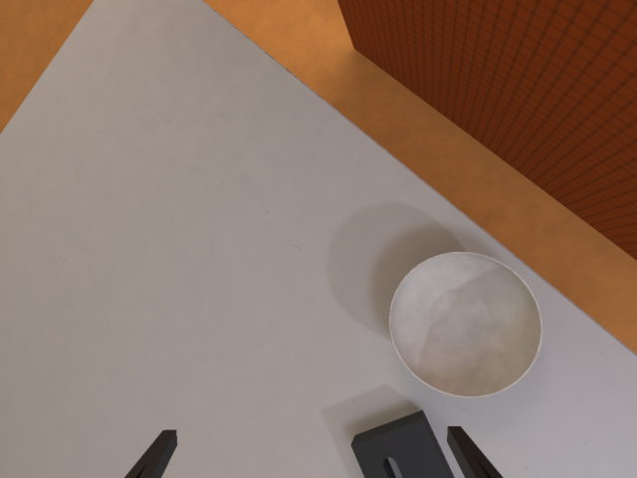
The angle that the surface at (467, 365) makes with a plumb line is 52 degrees.
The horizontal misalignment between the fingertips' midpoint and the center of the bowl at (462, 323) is 59mm.
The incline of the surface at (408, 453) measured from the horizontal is 0 degrees.
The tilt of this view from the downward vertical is 16 degrees.
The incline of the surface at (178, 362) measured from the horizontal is 0 degrees.
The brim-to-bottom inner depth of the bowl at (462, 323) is 44mm.
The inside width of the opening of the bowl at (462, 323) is 127mm.
